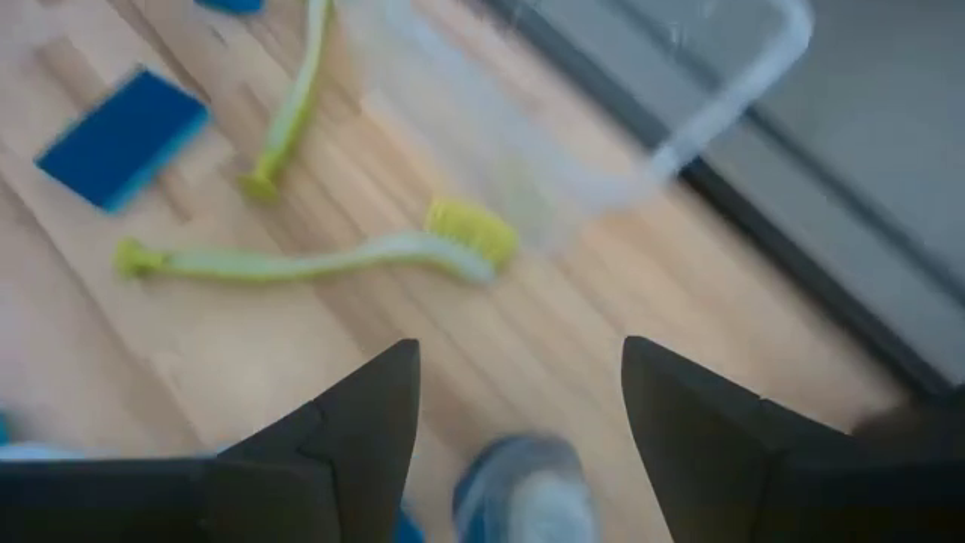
Seen from the wrist camera, the dark blue sponge at pixel (x=106, y=157) is offset from the fingertips by 0.28 m to the left.
The dark blue sponge at pixel (x=106, y=157) has a depth from the camera of 0.35 m.
